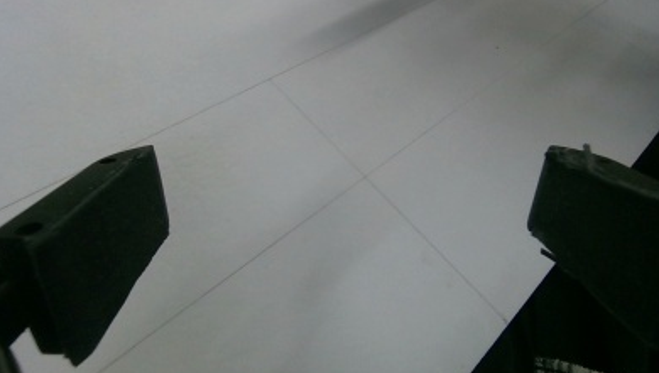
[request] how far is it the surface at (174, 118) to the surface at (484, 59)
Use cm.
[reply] Roughly 23.5 cm
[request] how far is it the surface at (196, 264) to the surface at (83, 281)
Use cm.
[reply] Roughly 11.9 cm
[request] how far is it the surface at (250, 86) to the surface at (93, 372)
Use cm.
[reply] Roughly 17.3 cm
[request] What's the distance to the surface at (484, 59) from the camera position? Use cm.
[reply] Roughly 29.3 cm
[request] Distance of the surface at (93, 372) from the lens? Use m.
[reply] Roughly 0.146 m
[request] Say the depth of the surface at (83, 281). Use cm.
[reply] Roughly 6.1 cm
